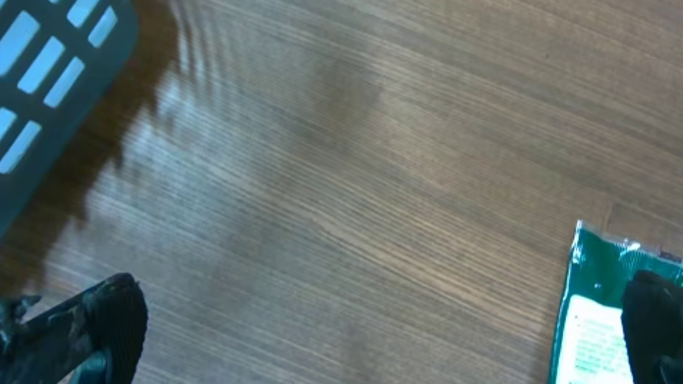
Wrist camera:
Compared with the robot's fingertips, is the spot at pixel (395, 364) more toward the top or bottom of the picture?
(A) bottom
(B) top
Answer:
A
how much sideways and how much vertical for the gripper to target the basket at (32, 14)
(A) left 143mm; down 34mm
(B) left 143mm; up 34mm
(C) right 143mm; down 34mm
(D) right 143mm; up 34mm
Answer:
B
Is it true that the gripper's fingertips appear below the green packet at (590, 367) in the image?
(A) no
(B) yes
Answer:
A
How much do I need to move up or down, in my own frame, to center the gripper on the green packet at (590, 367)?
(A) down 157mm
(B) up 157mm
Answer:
A
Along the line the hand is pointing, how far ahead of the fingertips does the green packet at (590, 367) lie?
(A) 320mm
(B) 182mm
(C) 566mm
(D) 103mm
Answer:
D
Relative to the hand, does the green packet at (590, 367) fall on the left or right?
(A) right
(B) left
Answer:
A
